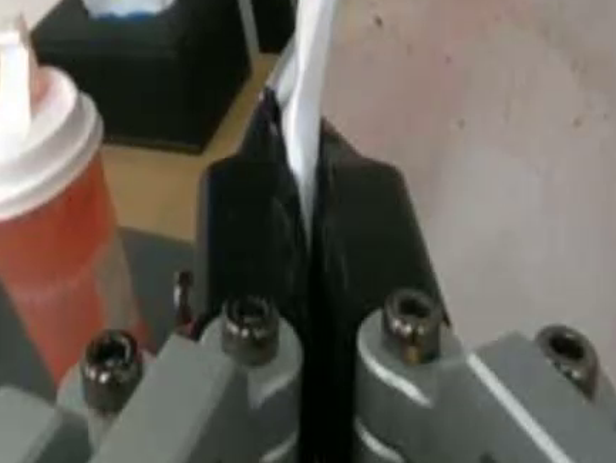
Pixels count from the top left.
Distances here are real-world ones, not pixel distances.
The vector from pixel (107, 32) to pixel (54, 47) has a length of 0.059 m.
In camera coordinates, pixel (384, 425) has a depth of 0.092 m.
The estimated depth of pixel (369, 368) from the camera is 0.091 m.
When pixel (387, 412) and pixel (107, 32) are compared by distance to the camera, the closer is pixel (387, 412).
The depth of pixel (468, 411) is 0.083 m.
